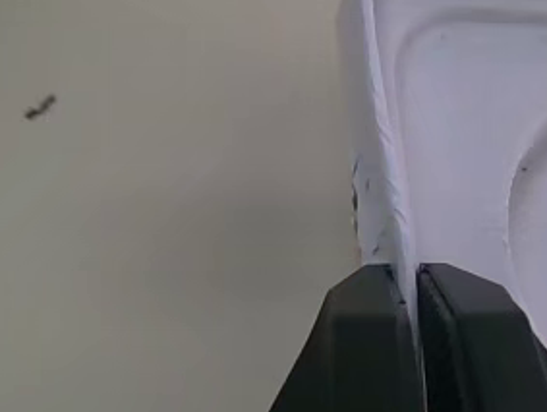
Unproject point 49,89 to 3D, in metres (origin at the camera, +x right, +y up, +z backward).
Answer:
(-0.045, 0.023, -0.160)

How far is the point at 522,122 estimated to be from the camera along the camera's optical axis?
0.11 metres

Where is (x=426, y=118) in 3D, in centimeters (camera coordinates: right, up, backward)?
(2.2, 1.3, -11.1)

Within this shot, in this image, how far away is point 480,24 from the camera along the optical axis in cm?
12.2

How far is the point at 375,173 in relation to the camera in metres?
0.10

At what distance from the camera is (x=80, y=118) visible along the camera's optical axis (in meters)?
0.16

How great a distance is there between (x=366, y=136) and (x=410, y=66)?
0.01 meters

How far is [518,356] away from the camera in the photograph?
0.226 ft

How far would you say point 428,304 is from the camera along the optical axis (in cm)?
8.2

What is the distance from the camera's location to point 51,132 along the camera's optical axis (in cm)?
15.5

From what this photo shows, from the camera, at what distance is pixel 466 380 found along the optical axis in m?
0.07

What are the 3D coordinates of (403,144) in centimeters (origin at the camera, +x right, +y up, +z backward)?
(1.9, 0.9, -10.9)

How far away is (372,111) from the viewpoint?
0.354 feet
